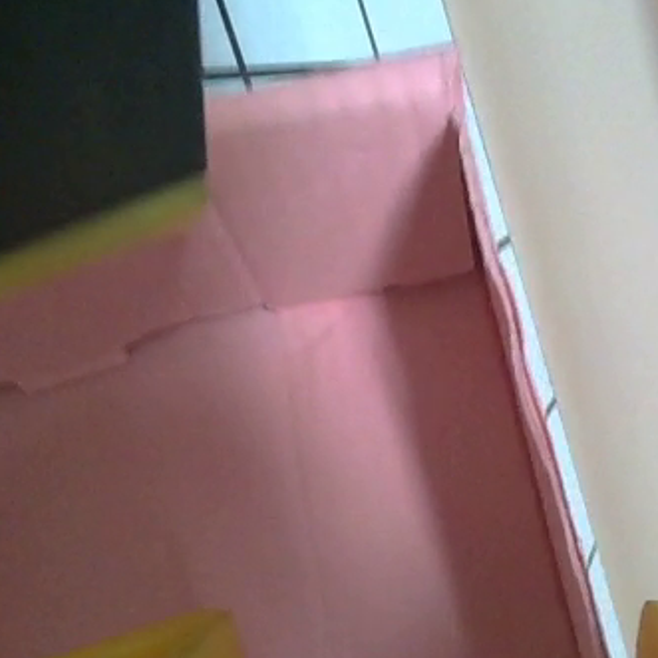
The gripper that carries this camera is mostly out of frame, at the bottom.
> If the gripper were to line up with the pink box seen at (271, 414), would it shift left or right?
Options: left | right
left
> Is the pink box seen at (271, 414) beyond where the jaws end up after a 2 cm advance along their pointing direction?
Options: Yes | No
Yes
